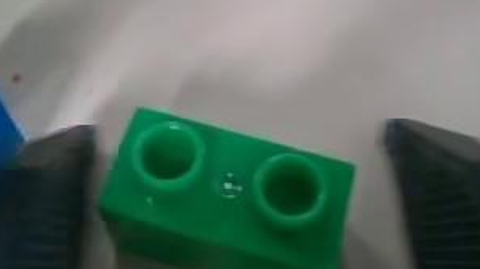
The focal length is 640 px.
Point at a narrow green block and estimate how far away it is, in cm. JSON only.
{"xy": [228, 204], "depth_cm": 8.5}
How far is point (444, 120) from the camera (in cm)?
10.9
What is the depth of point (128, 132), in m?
0.092
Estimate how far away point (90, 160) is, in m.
0.104
